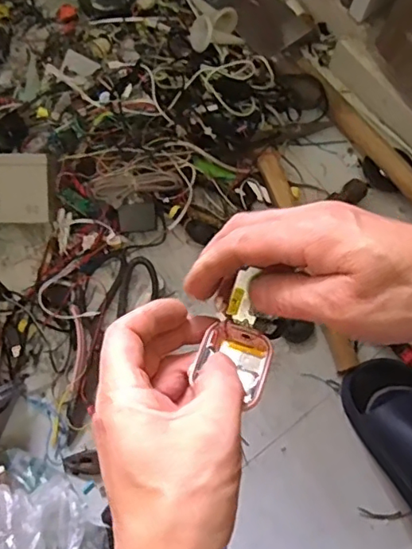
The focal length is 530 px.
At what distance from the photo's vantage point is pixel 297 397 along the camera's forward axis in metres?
0.73

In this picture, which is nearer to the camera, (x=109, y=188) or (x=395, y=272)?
(x=395, y=272)

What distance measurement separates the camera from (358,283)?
0.25m

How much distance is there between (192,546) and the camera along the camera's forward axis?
0.752ft

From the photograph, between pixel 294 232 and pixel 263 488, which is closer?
pixel 294 232

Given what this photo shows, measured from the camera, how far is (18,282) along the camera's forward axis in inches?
30.46

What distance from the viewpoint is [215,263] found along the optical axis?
0.955 feet

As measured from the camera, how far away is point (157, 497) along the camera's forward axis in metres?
0.23

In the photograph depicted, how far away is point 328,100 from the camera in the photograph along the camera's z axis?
0.78 metres

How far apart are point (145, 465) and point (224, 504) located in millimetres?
39

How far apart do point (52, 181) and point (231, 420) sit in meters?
0.56

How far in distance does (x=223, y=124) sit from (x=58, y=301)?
0.35 meters

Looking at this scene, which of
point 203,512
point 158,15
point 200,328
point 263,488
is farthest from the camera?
point 158,15

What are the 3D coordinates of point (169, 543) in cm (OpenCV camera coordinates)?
(-1.6, 11.5, 23.0)

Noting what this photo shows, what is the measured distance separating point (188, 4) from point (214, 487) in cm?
80.8

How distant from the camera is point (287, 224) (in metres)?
0.27

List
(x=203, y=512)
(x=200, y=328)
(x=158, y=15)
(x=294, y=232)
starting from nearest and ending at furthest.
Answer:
(x=203, y=512)
(x=294, y=232)
(x=200, y=328)
(x=158, y=15)

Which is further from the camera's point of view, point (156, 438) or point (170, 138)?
point (170, 138)

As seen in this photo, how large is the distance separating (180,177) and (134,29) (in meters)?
0.28

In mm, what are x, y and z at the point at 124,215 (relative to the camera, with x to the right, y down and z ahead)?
(-116, -84, 746)

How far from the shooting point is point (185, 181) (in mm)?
754

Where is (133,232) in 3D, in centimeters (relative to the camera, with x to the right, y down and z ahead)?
(-10.7, -6.1, 76.9)

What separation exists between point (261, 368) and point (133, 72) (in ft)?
1.94
